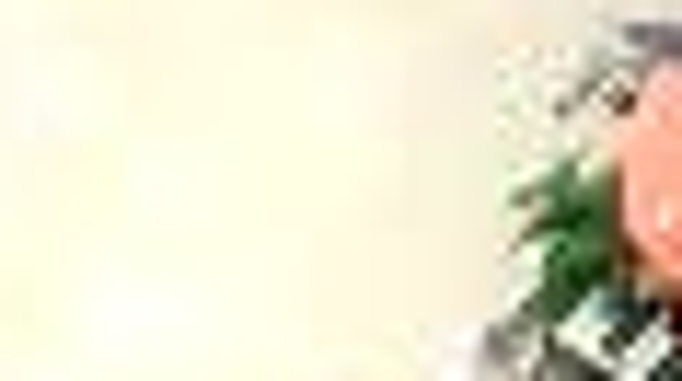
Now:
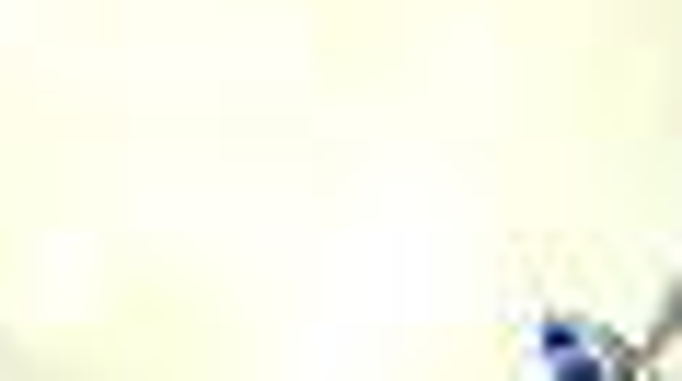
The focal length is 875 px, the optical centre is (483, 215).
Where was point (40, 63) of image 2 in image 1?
out of view
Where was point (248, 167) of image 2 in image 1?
[76, 231]
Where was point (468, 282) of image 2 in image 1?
[252, 365]
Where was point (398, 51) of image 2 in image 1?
[240, 157]
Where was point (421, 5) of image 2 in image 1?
[269, 122]
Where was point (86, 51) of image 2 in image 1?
out of view
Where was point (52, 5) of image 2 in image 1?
out of view
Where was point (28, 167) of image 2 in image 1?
out of view
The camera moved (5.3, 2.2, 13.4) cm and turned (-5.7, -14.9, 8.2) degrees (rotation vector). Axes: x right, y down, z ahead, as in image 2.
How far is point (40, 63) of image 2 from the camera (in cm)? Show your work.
Match in image 1: out of view, so can't triangulate
Depth by eye ≈ 112.1 cm
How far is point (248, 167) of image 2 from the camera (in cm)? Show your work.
Match in image 1: (76, 231)
Lens distortion: too large to triangulate
Depth by eye ≈ 108.1 cm
